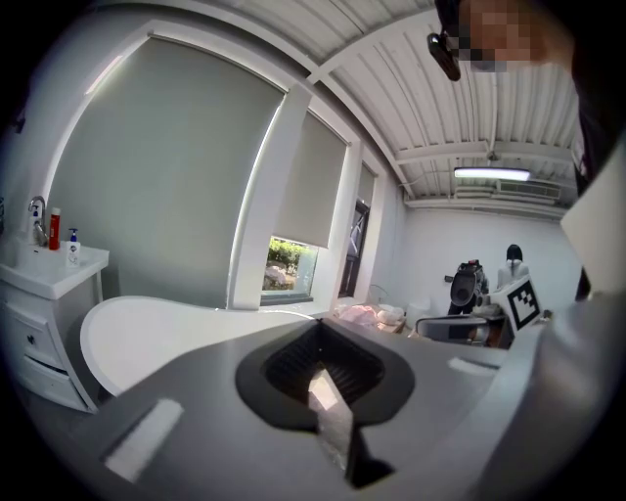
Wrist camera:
nearer item, the surface at <435, 171> vs the surface at <342, 250> = The surface at <342, 250>
nearer item, the surface at <376, 295> vs the surface at <304, 290> = The surface at <304, 290>
nearer item, the surface at <409, 246> vs the surface at <319, 223> = The surface at <319, 223>
depth at the surface at <416, 165> = 2.1 m
measured distance the surface at <342, 250> to the surface at <416, 165> = 2.2 m
real distance the surface at <376, 295> to the surface at <409, 246> = 1.5 m
